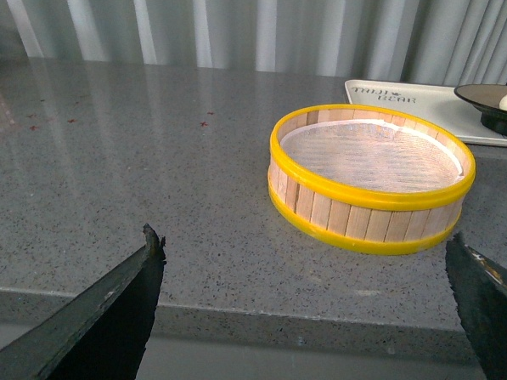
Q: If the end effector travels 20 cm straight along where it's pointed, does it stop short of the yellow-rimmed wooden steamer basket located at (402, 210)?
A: no
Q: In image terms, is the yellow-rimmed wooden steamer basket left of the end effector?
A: no
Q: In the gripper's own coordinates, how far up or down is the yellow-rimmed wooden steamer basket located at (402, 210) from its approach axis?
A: 9.5 cm down
